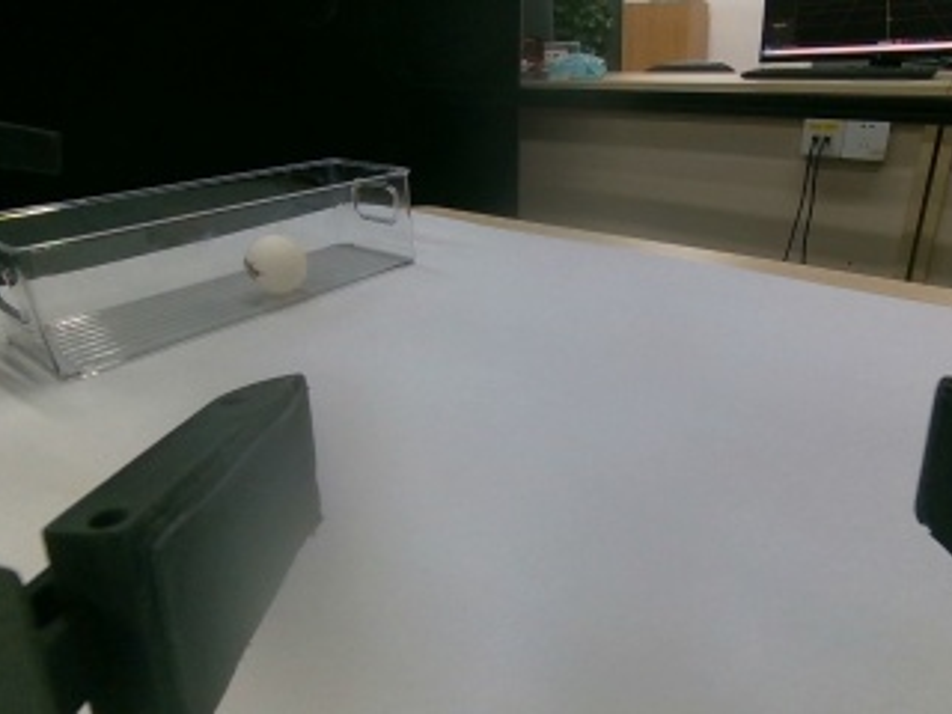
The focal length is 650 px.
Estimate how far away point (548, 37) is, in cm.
197.1
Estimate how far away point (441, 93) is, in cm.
113.0
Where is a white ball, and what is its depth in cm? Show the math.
Location: (275, 257)
Endpoints: (245, 264), (304, 264)
Size in pixels = 304 - 245 = 59 px
Physical size ~ 3.7 cm
Distance = focal length * physical size / size in pixels = 650 * 3.7 / 59 = 40.8 cm
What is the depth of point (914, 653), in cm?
18.0
